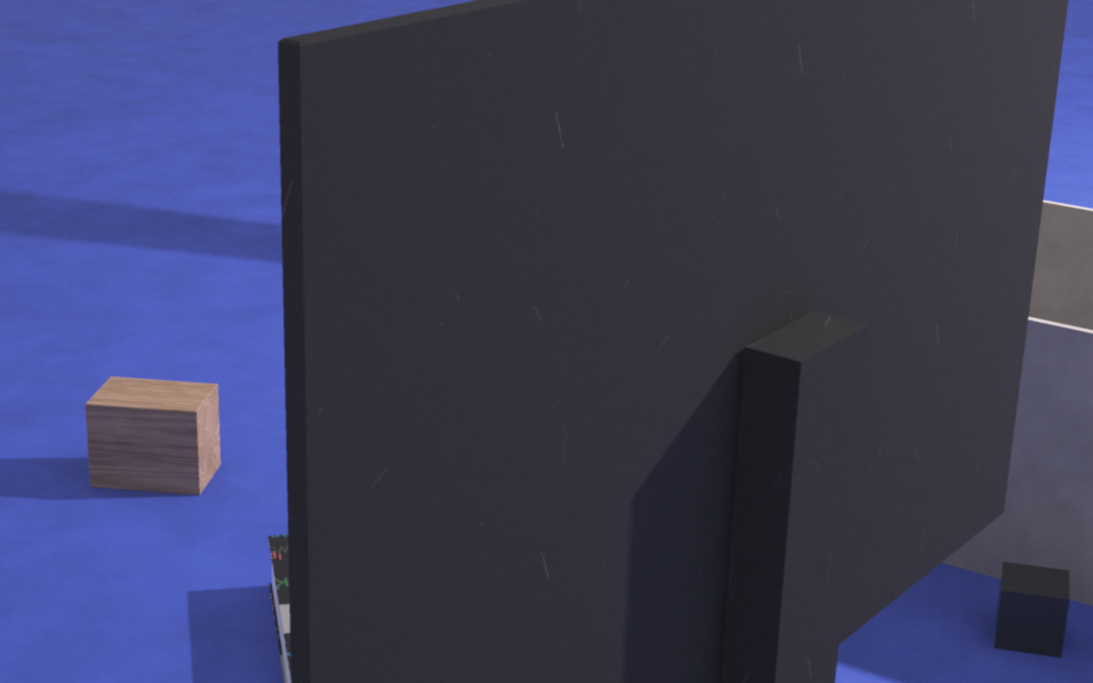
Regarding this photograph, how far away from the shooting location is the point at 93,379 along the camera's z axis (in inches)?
55.84

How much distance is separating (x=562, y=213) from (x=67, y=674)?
0.539 m

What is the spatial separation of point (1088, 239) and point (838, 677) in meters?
0.448

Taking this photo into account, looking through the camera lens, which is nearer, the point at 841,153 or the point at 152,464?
the point at 841,153

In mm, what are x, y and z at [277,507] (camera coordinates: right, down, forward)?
(-176, 109, 1218)

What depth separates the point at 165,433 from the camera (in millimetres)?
1218

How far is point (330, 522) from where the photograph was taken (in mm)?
542

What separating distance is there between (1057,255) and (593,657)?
766mm

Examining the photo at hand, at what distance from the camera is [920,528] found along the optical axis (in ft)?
3.005

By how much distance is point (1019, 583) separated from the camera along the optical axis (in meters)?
1.066

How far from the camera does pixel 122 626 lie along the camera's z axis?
1066 mm

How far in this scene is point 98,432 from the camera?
4.013 ft

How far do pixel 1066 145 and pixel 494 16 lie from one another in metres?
1.774

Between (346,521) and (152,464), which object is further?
(152,464)

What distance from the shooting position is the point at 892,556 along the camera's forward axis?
895 mm

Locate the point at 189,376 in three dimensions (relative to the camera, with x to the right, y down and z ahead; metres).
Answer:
(-0.274, 0.027, 1.431)

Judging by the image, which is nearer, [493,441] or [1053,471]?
[493,441]
